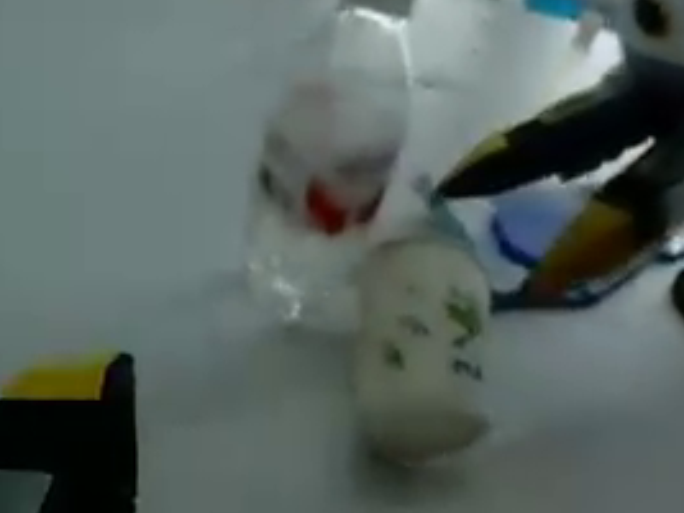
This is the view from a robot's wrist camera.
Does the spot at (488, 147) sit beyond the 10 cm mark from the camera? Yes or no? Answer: yes
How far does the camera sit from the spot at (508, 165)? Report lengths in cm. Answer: 27.6 cm
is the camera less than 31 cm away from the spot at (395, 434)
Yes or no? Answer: yes
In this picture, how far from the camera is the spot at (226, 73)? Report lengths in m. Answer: 0.489 m
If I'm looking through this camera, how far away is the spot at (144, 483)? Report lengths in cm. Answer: 19.2 cm
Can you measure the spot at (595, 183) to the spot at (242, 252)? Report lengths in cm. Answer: 35.9 cm
